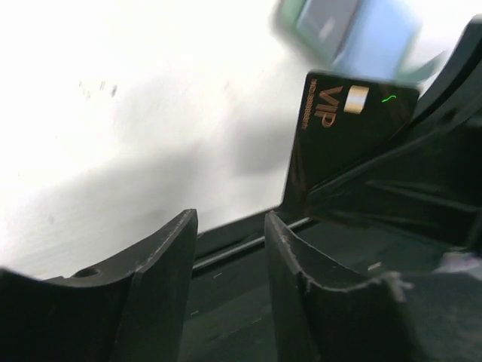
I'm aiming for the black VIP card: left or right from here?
Hmm, right.
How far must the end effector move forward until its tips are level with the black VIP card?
Roughly 41 mm.
